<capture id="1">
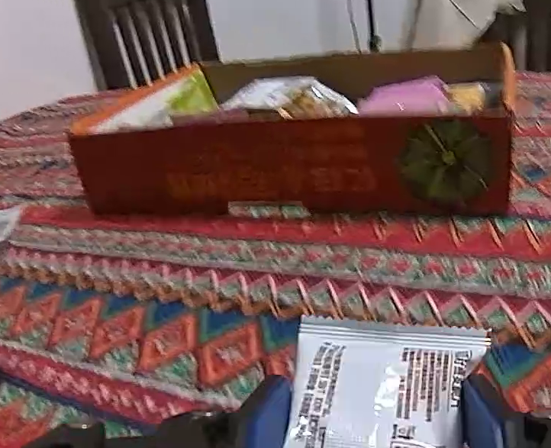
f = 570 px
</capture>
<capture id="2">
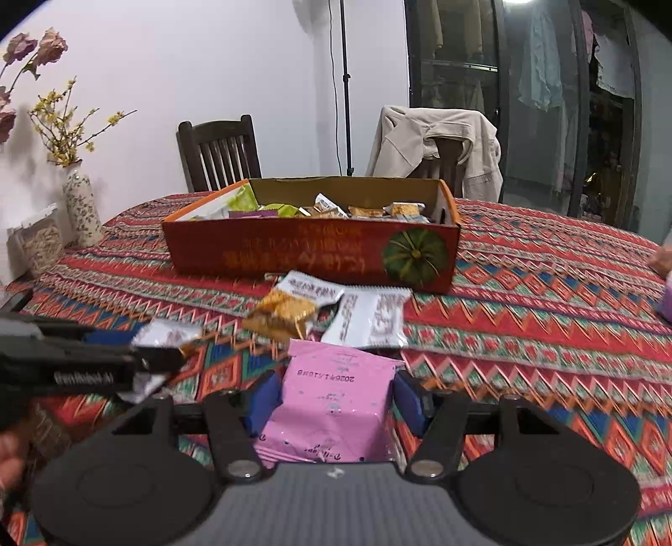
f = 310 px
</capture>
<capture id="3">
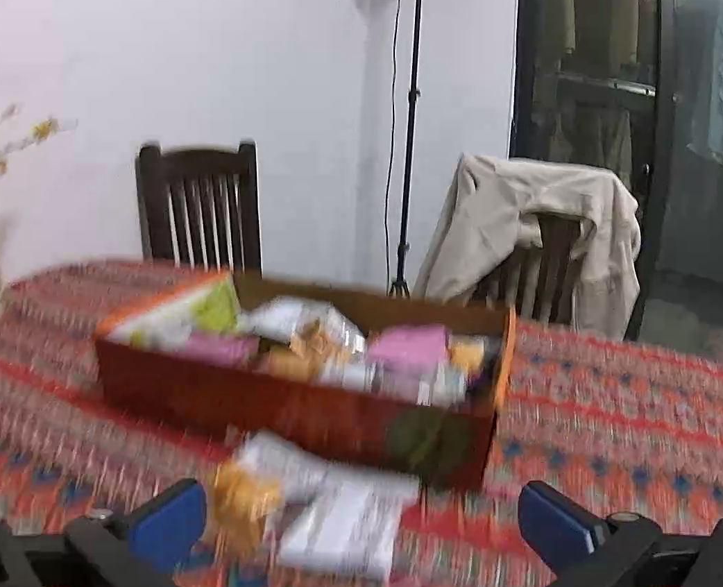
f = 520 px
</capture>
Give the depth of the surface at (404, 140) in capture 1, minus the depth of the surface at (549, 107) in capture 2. -126.5 centimetres
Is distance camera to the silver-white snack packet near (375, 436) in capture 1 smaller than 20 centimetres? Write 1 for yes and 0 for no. 1
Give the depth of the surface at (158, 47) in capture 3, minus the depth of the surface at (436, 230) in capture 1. 65.1 centimetres
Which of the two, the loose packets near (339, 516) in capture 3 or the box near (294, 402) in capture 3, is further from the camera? the box
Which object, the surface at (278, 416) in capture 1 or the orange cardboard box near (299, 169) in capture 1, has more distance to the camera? the orange cardboard box near (299, 169) in capture 1
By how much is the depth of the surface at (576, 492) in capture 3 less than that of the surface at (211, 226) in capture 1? 6.7 centimetres
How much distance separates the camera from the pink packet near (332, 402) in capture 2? 11.8 centimetres
